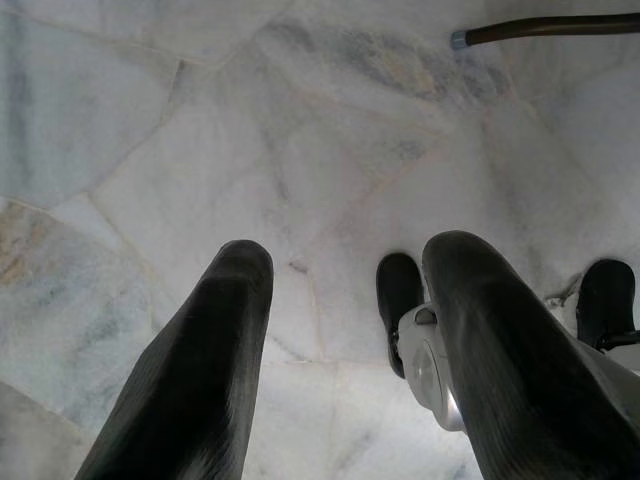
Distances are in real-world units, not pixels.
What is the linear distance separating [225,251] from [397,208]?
0.57m

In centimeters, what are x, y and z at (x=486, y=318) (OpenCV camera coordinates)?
(2.8, 1.4, 7.0)

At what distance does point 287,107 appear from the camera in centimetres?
66.4

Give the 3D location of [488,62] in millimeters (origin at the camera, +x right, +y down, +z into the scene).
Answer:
(257, -275, 635)

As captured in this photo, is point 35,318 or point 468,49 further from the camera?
point 35,318

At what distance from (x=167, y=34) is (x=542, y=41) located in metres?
0.60

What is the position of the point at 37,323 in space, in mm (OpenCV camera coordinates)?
(-502, 148, 715)

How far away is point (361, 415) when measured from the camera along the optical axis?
65.9 centimetres

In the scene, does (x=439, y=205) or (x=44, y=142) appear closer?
(x=439, y=205)

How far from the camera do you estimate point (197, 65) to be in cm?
67.8

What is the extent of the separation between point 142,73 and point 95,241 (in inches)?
11.69

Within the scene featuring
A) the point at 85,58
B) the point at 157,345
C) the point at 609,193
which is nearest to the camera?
the point at 157,345

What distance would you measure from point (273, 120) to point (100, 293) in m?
0.42

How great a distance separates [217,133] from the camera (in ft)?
2.21

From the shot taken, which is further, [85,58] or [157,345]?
[85,58]

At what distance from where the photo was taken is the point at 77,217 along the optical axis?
704 millimetres

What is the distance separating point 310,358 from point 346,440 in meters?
0.15

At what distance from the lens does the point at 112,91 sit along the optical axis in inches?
27.37

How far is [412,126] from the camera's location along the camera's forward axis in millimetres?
646

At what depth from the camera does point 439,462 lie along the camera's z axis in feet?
2.13

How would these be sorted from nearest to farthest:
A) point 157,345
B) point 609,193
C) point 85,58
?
point 157,345 → point 609,193 → point 85,58

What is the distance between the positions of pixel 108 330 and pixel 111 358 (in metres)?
0.05

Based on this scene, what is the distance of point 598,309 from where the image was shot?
2.003 feet
